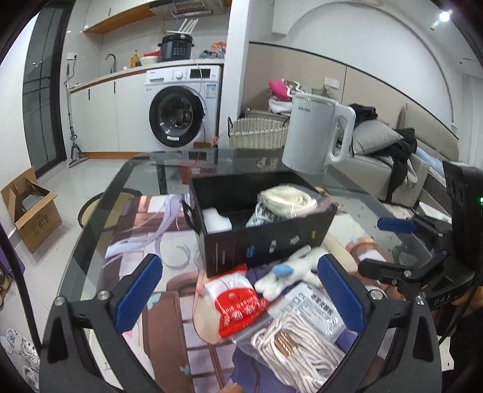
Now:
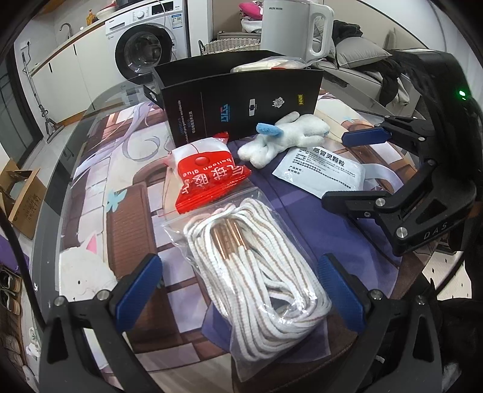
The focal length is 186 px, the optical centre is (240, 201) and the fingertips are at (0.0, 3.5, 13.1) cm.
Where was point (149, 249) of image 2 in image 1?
[180, 348]
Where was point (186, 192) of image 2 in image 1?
[227, 325]
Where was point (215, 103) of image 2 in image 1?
[244, 245]
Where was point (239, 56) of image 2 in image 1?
[266, 177]
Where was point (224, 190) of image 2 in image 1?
[251, 320]
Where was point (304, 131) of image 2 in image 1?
[310, 268]
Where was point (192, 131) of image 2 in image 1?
[221, 263]
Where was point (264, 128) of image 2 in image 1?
[278, 271]
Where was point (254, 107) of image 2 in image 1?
[274, 246]
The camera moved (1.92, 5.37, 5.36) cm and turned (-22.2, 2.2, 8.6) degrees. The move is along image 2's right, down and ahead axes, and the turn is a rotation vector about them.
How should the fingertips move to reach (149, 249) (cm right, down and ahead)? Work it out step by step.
Match in image 1: (180, 348)
Lens distortion: large, but it mostly cancels out here
With the camera's turn undone = (180, 348) rotated by (22.2, -2.2, -8.6) degrees = (198, 262)
Shift in x = 198 - 149 = 49 px
Pixels from centre = 198 - 240 = -42 px
Depth = (focal length * move right - pixels from centre * move ahead) / shift = (186 * 1.92 - (-42) * 5.36) / 49 = (357.12 - (-225.12)) / 49 = 582.24 / 49 = 11.9 cm
Right of the camera: about -6.5 cm
Down from the camera: about 3.5 cm
Offset = (right, down, depth) - fingertips = (-6.5, 3.5, 11.9) - (0.0, 3.5, 13.1) = (-6.5, 0.0, -1.2) cm
Would the fingertips close on that exact spot? no
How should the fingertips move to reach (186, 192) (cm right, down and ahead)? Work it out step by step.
Match in image 1: (227, 325)
Lens distortion: too large to triangulate
Estimated depth: about 12.1 cm
Right of the camera: about -3.7 cm
Down from the camera: about -0.6 cm
Offset = (right, down, depth) - fingertips = (-3.7, -0.6, 12.1) - (0.0, 3.5, 13.1) = (-3.7, -4.1, -1.0) cm
Would the fingertips close on that exact spot? no
